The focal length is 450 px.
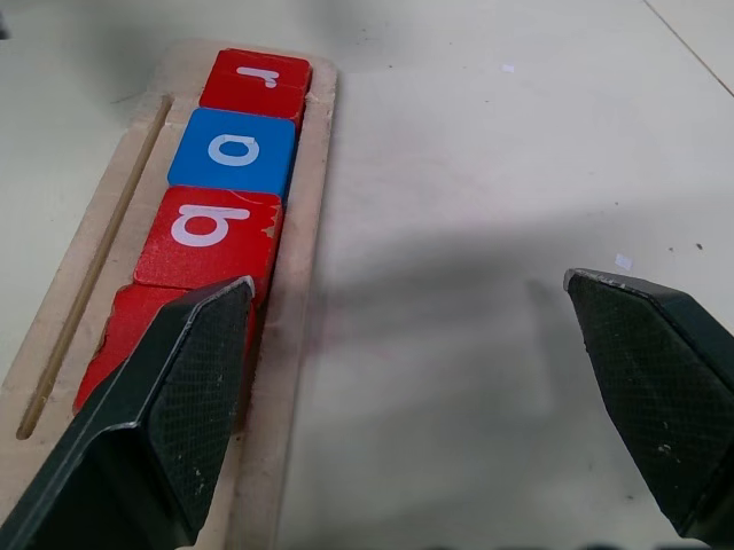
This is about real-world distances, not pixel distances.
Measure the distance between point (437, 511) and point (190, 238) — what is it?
85mm

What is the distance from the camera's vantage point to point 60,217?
12.3cm

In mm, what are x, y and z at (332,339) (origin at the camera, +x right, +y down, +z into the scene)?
(-7, 16, 113)

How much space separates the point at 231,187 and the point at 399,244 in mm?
50

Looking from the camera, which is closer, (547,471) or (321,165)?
(547,471)

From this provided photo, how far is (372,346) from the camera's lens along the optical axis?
114 millimetres

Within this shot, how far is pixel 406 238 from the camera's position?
133 millimetres

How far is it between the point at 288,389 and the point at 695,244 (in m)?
0.13

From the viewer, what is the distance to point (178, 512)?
6.5 centimetres

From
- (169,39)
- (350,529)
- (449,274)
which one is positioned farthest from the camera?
(169,39)

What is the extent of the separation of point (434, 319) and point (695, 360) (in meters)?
0.06

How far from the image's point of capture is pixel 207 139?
13.0cm

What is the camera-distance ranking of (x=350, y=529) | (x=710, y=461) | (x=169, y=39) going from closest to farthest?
(x=710, y=461) → (x=350, y=529) → (x=169, y=39)

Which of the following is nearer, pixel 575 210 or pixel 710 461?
pixel 710 461

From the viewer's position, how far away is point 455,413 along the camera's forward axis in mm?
107

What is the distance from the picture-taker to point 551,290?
0.13 metres

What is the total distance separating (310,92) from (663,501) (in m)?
0.15

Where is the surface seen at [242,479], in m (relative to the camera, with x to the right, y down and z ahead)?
(-0.024, 0.042, 0.092)

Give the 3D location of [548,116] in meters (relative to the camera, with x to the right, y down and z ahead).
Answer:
(0.071, -0.060, 0.169)

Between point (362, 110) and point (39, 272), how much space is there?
0.365ft

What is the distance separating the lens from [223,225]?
0.12 metres

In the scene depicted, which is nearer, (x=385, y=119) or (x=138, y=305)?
(x=138, y=305)

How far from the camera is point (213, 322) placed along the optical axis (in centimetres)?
7.7
